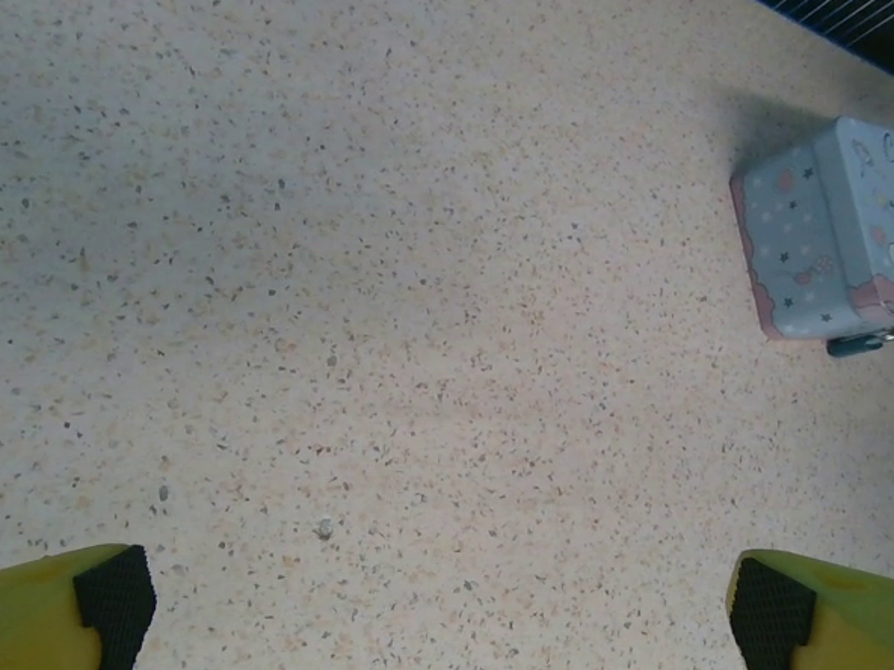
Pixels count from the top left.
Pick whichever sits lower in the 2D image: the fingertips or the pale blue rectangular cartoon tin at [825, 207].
In the 2D image, the fingertips appear lower than the pale blue rectangular cartoon tin at [825, 207].

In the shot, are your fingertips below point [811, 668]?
No.

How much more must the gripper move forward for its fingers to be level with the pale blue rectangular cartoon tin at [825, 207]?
Roughly 302 mm ahead of the tips.

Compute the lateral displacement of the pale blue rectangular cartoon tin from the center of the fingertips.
240 mm right, roughly.

